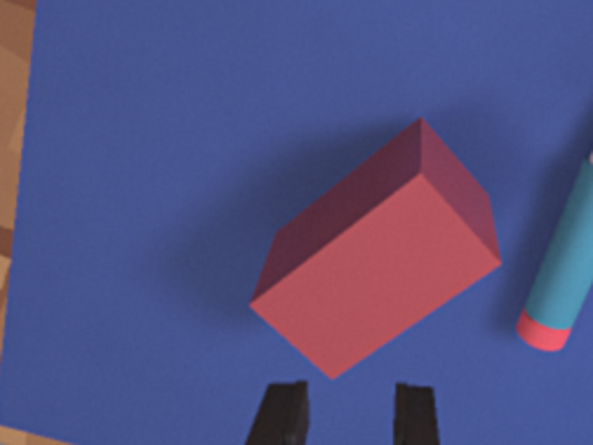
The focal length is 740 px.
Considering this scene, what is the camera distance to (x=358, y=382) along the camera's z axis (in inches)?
11.01

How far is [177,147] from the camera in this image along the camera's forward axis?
247 mm

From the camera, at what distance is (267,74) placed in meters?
0.231

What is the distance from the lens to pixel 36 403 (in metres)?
0.306

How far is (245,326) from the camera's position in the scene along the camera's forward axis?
0.275 m

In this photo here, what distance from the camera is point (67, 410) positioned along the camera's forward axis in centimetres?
30.6

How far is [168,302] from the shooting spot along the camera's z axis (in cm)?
27.5

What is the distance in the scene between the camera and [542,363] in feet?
0.865
